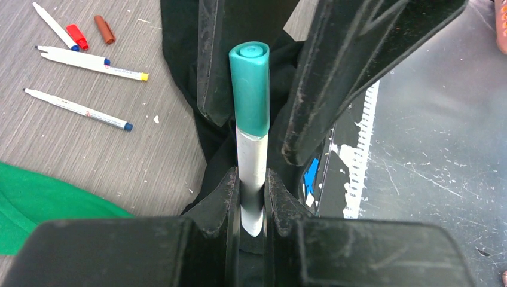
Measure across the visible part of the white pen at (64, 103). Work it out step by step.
Actual size ≈ 13.3 cm
Edges: (23, 89), (131, 128)
Apparent size = √((131 − 23)² + (128 − 89)²) = 115 px
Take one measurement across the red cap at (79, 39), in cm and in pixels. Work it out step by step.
Actual size ≈ 3.8 cm
Edges: (69, 25), (86, 49)
Apparent size = √((86 − 69)² + (49 − 25)²) = 29 px
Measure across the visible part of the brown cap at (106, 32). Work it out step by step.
Actual size ≈ 4.5 cm
Edges: (97, 15), (112, 43)
Apparent size = √((112 − 97)² + (43 − 15)²) = 32 px
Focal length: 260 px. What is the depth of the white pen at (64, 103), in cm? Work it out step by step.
Distance = focal length × actual size ÷ apparent size = 260 × 13.3 ÷ 115 = 30.1 cm
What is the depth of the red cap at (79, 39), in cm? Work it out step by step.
Distance = focal length × actual size ÷ apparent size = 260 × 3.8 ÷ 29 = 34.1 cm
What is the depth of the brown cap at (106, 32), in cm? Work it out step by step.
Distance = focal length × actual size ÷ apparent size = 260 × 4.5 ÷ 32 = 36.6 cm
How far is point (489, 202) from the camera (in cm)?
46.1
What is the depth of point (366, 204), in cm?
39.5
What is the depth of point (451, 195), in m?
0.442
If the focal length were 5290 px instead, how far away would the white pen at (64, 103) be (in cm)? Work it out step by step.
Distance = focal length × actual size ÷ apparent size = 5290 × 13.3 ÷ 115 = 611.8 cm
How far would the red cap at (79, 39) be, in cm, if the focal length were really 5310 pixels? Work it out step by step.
Distance = focal length × actual size ÷ apparent size = 5310 × 3.8 ÷ 29 = 695.8 cm
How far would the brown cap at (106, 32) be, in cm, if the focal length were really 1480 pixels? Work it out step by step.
Distance = focal length × actual size ÷ apparent size = 1480 × 4.5 ÷ 32 = 208.1 cm
